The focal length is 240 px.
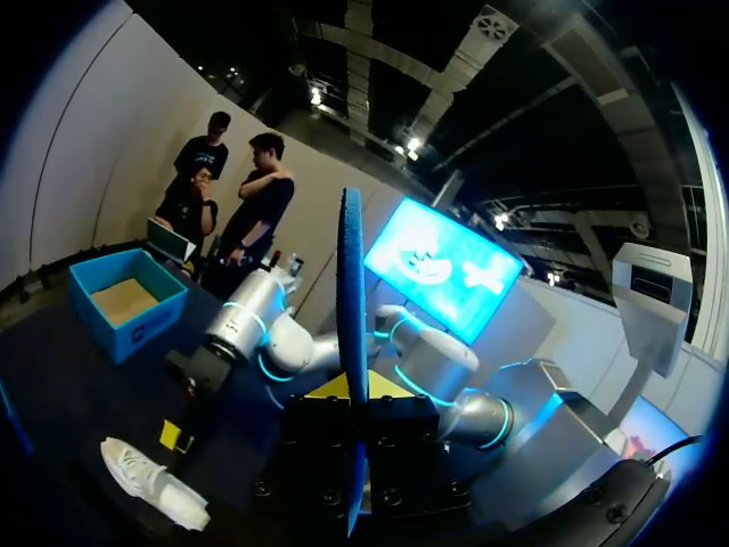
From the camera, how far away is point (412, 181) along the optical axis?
5.718 m

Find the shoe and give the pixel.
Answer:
(149,483)

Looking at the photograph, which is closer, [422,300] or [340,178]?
[422,300]

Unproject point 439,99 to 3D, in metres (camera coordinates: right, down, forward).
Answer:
(1.343, -3.150, 3.208)

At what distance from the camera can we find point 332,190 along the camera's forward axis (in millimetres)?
2212

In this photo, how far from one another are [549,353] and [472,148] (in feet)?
13.203

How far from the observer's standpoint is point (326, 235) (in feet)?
7.328

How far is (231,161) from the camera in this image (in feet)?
7.088

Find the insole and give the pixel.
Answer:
[352, 331]

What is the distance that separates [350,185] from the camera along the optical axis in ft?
7.173

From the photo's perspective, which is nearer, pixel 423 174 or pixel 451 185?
pixel 451 185

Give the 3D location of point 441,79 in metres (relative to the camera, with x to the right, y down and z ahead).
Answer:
(1.261, -3.201, 2.706)

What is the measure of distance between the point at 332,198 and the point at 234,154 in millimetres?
1290

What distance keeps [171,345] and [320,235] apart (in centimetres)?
179.0

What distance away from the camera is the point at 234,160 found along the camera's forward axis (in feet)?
7.163

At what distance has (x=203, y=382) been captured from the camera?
0.910ft

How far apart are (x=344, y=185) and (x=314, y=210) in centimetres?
37.5

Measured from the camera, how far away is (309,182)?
223.8 cm
